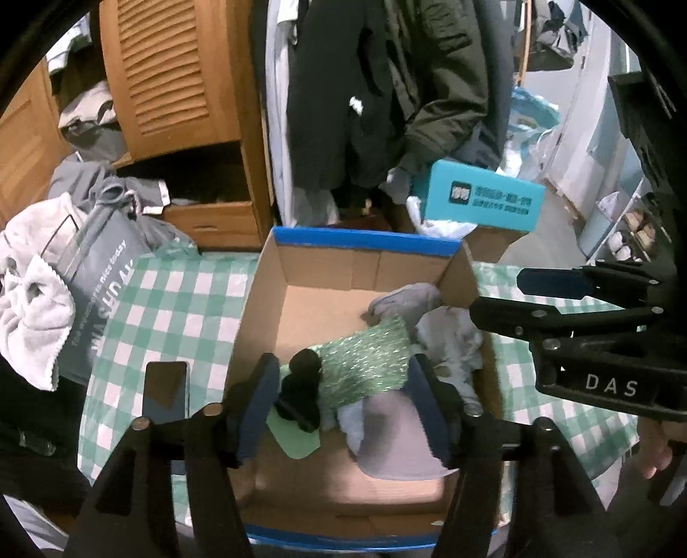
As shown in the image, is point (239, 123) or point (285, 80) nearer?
point (285, 80)

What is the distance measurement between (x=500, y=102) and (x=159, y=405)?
0.804m

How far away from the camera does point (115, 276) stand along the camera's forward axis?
361 millimetres

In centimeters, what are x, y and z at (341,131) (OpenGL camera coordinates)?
(-0.2, 32.6, -47.4)

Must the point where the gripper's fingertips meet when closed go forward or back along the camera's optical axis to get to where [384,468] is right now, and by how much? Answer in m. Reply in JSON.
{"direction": "forward", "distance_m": 0.061}

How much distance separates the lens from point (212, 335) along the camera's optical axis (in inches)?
13.20

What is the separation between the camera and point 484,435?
0.062 m

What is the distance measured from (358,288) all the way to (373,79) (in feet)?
1.396

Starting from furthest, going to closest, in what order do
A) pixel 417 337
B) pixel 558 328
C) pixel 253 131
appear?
pixel 253 131, pixel 417 337, pixel 558 328

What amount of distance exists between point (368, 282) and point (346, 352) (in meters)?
0.121

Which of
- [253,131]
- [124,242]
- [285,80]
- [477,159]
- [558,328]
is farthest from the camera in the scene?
[253,131]

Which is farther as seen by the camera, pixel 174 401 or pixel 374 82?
pixel 374 82

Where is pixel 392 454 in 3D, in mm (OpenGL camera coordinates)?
(44, -145, -196)

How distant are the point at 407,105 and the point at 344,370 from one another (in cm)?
56.7

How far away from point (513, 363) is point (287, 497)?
0.343m

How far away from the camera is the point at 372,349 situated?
0.806ft

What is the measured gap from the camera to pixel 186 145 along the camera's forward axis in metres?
0.534

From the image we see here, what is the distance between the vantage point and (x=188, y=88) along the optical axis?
407mm

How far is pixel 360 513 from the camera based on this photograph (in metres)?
0.207

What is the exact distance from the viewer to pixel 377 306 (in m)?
0.296

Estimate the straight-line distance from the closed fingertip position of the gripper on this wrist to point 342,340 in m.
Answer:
0.144

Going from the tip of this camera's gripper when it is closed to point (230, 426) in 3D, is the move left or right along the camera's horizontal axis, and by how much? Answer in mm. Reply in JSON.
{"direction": "left", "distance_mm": 35}

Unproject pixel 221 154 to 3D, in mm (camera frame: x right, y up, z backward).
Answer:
(-520, 579, -941)

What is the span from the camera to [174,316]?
0.344 m

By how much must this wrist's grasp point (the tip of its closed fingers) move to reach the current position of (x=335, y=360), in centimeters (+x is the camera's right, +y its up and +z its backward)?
(-0.7, -4.0, -14.1)

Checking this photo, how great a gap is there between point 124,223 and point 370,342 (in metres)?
0.508

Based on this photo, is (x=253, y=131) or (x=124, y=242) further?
(x=253, y=131)
